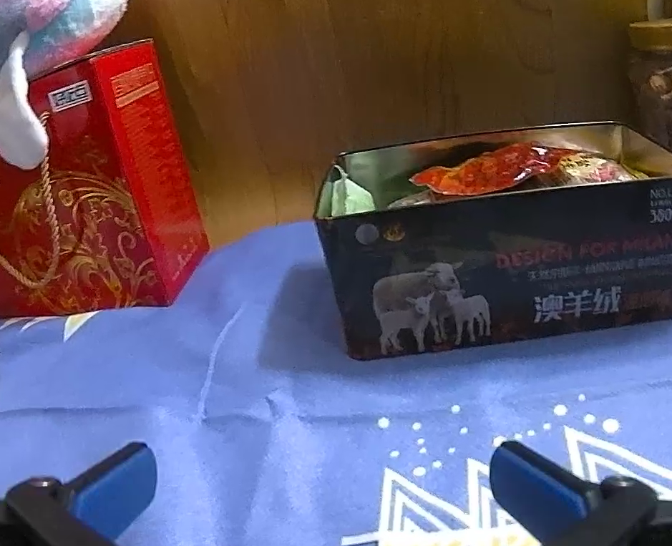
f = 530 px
what depth is the dark open tin box at x=517, y=289 at Roughly 25.6 cm.
Report the depth value at the plush toy at x=29, y=2. It's 26.2 cm away.
Find the real distance, not the image one, between the dark open tin box at x=517, y=289 and the red gift box at x=66, y=188. Somewhere around 31.1 cm.
How far off is pixel x=520, y=400 from the plush toy at x=29, y=2? I get 36.0 cm.
